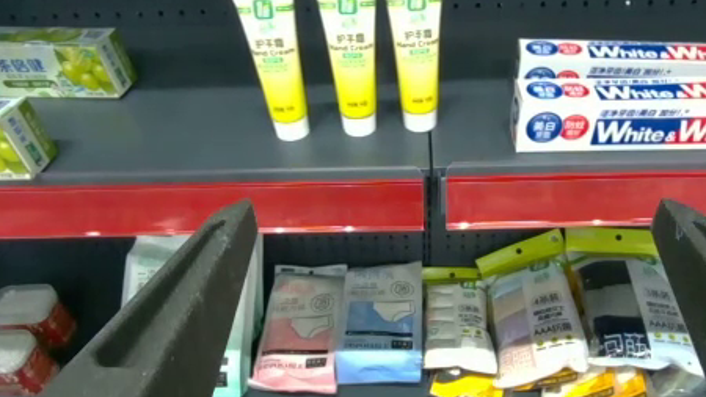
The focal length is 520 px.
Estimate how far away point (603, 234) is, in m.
0.770
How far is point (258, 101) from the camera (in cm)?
47.3
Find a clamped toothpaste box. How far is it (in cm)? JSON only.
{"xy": [587, 115], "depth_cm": 37.2}
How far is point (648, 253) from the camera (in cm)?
73.6
